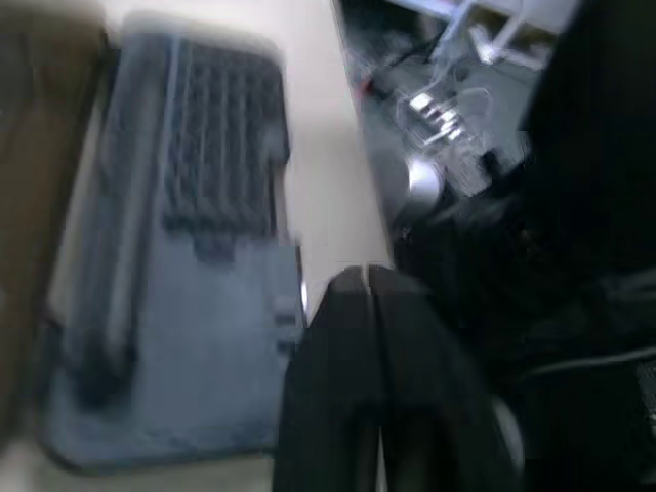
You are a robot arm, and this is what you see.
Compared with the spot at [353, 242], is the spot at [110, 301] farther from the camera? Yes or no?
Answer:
No.
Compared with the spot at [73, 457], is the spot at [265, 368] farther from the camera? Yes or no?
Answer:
Yes.
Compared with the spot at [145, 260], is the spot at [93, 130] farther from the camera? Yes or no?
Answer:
Yes.
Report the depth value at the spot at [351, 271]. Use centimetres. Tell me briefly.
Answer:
8.7cm or so.
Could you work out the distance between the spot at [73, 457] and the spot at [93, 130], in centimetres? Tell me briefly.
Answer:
Roughly 13.5cm in a straight line.
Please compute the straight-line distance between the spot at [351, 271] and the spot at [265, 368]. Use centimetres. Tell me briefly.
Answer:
Around 7.7cm.
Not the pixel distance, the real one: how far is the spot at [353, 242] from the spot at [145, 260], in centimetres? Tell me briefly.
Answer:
Roughly 9.7cm in a straight line.
